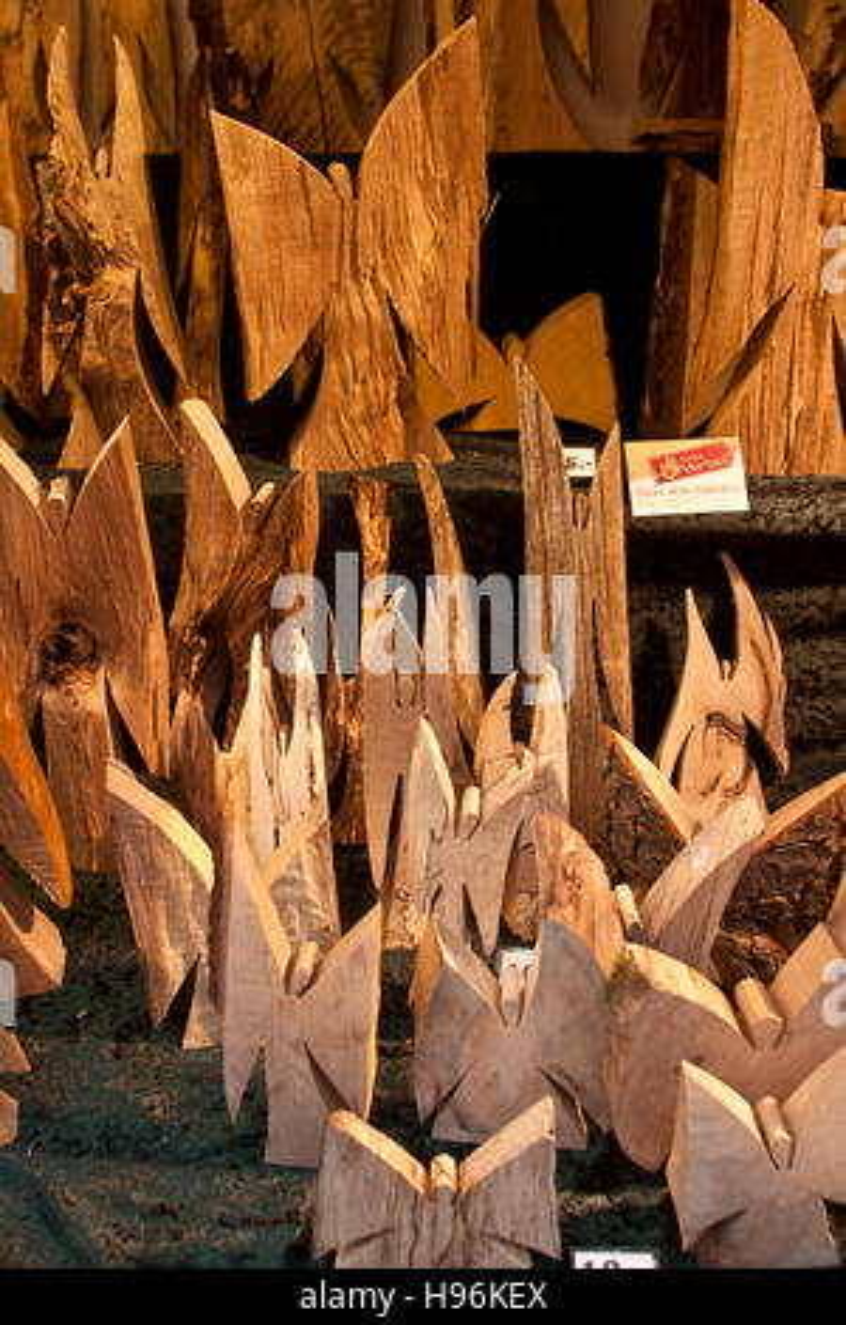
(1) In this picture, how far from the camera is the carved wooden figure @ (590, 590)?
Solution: 46.5 in
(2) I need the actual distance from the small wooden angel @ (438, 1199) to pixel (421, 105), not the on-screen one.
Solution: 25.2 in
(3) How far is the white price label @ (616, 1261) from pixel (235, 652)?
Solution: 17.6 in
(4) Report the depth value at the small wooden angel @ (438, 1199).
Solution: 34.6 in
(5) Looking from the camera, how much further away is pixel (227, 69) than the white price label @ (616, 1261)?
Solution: 14.8 in
